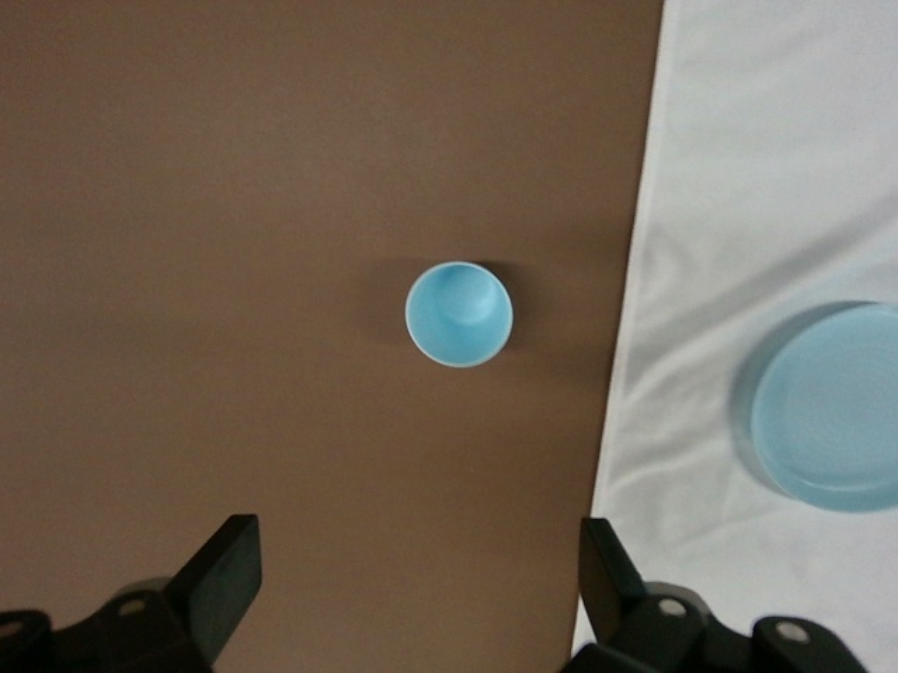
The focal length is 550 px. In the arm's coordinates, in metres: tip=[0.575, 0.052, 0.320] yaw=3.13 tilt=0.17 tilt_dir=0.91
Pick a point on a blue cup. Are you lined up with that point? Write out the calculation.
Blue cup: at (460, 314)
Spot straight below the gripper: (477, 342)
Error right in the picture ~ -0.014 m
Error up in the picture ~ 0.019 m
Picture right, in the arm's axes = (cos(yaw), sin(yaw)) = (cos(3.13), sin(3.13)) = (-1.000, 0.012)
Picture up, in the arm's axes = (-sin(yaw), cos(yaw)) = (-0.012, -1.000)
Move = error right * picture right + error up * picture up = -0.014 * (-1.000, 0.012) + 0.019 * (-0.012, -1.000) = (0.014, -0.019) m
Goal = tip + move = (0.575, 0.052) + (0.014, -0.019) = (0.589, 0.033) m
Length of the move = sqrt(0.014**2 + (-0.019)**2) = 0.024 m
Lined up (within 0.02 m)? 0.024 >= 0.02, so no
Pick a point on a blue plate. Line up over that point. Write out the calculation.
Blue plate: at (831, 408)
Spot straight below the gripper: (477, 342)
Error right in the picture ~ 0.298 m
Error up in the picture ~ -0.067 m
Picture right, in the arm's axes = (cos(yaw), sin(yaw)) = (cos(3.13), sin(3.13)) = (-1.000, 0.012)
Picture up, in the arm's axes = (-sin(yaw), cos(yaw)) = (-0.012, -1.000)
Move = error right * picture right + error up * picture up = 0.298 * (-1.000, 0.012) + (-0.067) * (-0.012, -1.000) = (-0.297, 0.071) m
Goal = tip + move = (0.575, 0.052) + (-0.297, 0.071) = (0.278, 0.123) m
Length of the move = sqrt((-0.297)**2 + 0.071**2) = 0.305 m
Already lined up (within 0.02 m)? 0.305 >= 0.02, so no
